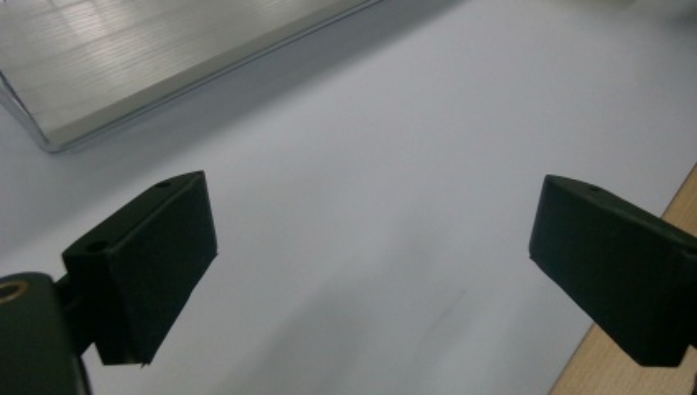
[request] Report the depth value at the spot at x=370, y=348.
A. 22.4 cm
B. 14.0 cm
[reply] B
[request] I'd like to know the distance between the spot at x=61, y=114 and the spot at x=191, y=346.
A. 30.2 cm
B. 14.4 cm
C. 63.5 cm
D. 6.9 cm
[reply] B
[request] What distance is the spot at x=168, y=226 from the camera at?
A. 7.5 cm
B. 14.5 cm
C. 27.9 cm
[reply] A
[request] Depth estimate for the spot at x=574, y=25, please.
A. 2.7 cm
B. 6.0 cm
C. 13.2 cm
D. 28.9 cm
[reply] D
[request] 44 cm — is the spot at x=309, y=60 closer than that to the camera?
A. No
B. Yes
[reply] B
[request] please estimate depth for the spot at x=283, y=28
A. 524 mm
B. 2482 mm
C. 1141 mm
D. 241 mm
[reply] D
